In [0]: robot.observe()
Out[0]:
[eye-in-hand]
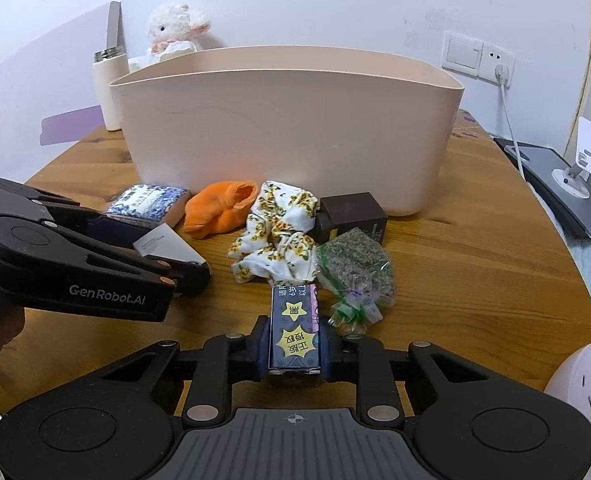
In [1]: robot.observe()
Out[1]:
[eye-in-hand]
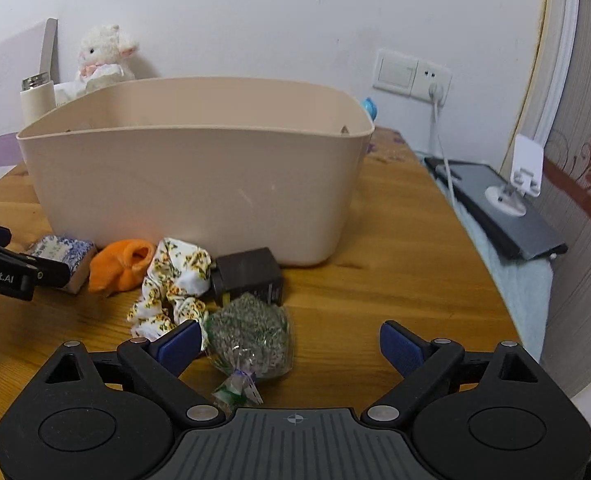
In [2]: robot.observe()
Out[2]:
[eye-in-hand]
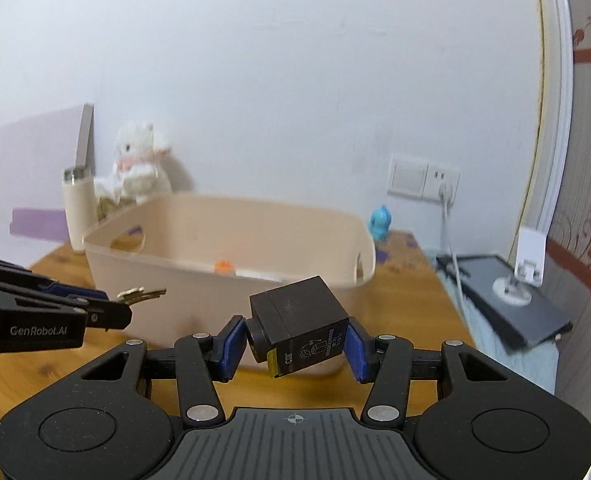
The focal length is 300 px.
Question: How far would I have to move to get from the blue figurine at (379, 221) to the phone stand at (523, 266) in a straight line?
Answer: ~31.8 centimeters

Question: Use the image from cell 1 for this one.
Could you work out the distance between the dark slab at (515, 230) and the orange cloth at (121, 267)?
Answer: ~57.6 centimeters

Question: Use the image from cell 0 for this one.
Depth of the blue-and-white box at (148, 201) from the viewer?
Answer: ~23.8 centimeters

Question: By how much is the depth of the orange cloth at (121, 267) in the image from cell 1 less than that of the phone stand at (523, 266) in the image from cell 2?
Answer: 26.8 centimeters

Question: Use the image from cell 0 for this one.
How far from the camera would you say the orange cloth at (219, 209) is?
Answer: ~22.2 centimeters

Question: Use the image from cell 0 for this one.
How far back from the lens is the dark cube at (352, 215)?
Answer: ~20.4 centimeters

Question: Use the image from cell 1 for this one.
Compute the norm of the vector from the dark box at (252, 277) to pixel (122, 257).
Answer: ~9.7 centimeters

